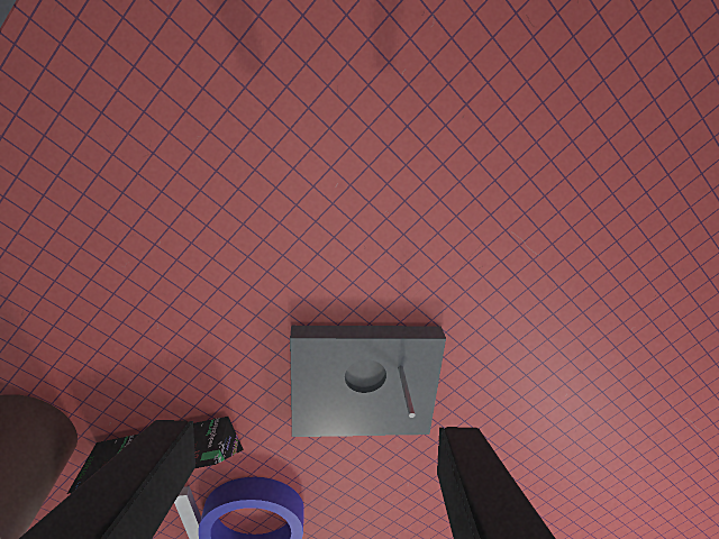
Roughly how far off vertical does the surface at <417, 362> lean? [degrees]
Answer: 90°
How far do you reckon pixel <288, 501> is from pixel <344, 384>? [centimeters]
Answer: 15.0 cm
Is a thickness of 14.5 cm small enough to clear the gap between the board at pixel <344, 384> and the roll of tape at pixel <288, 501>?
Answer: No
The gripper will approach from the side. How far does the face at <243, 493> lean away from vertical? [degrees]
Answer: 0°
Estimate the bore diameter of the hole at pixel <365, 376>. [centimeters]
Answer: 3.4 cm
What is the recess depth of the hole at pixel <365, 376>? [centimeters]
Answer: 0.7 cm
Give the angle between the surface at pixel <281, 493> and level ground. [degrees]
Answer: 90°
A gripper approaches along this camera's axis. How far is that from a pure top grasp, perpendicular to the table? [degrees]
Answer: 27°
